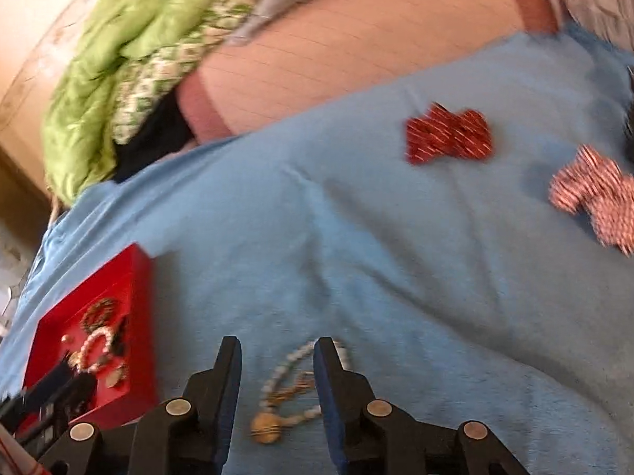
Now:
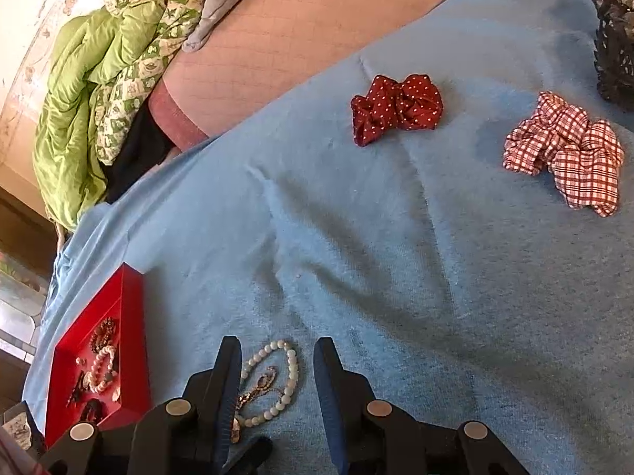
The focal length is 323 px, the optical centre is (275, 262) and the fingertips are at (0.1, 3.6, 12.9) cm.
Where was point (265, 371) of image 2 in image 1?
[310, 368]
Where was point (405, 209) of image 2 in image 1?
[459, 228]
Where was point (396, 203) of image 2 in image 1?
[450, 222]
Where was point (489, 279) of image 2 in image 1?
[535, 296]
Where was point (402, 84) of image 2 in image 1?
[458, 115]
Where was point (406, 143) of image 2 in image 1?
[456, 169]
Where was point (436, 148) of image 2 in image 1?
[485, 178]
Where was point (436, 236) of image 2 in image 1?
[487, 255]
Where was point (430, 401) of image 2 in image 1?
[492, 398]
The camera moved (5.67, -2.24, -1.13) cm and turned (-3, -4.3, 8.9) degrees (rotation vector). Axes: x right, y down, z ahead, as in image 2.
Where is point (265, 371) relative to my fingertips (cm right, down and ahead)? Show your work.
Match in image 1: (310, 368)
Lens distortion: small
Without the rotation = (310, 368) rotated by (3, 4.3, -8.9) degrees = (349, 342)
Parallax in x = 349 - 265 = 84 px
Pixels from centre = 349 - 275 = 74 px
Depth = (focal length × move right - pixels from centre × move ahead) / parallax = (323 × 5.67 - 74 × (-1.13)) / 84 = (1831.41 - (-83.62)) / 84 = 1915.03 / 84 = 22.8 cm
Right of the camera ≈ -0.7 cm
Down from the camera ≈ 8.0 cm
From the fingertips = (right, down, depth) - fingertips = (-0.7, 8.0, 22.8) - (0.1, 3.6, 12.9) = (-0.8, 4.4, 9.9) cm
Would the fingertips close on that exact spot? no
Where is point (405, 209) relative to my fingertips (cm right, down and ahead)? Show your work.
Match in image 1: (459, 228)
Lens distortion: too large to triangulate
Estimated depth ≈ 21.6 cm
Right of the camera ≈ 9.3 cm
Down from the camera ≈ -3.7 cm
From the fingertips = (right, down, depth) - fingertips = (9.3, -3.7, 21.6) - (0.1, 3.6, 12.9) = (9.2, -7.3, 8.7) cm
Would the fingertips close on that exact spot? no
